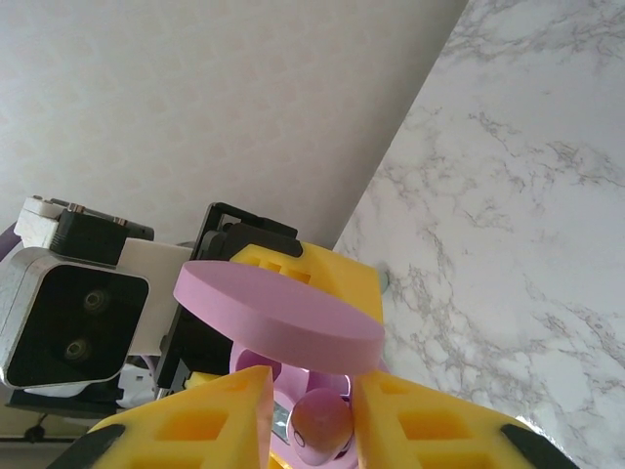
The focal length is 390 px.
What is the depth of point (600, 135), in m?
0.385
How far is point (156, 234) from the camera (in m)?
0.681
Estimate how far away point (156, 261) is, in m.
0.166
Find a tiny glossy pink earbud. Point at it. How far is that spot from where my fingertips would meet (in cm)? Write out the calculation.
Where the fingertips would meet: pixel (314, 384), depth: about 9.3 cm
Tiny glossy pink earbud: pixel (319, 427), depth: about 9.3 cm
Forward = object depth - fingertip depth = 9.3 - 9.3 = 0.0 cm
Right of the fingertips: about 0.1 cm
Down from the fingertips: about 1.0 cm
Straight-line distance = sqrt(forward^2 + right^2 + down^2) = sqrt(0.0^2 + 0.1^2 + 1.0^2) = 1.0 cm
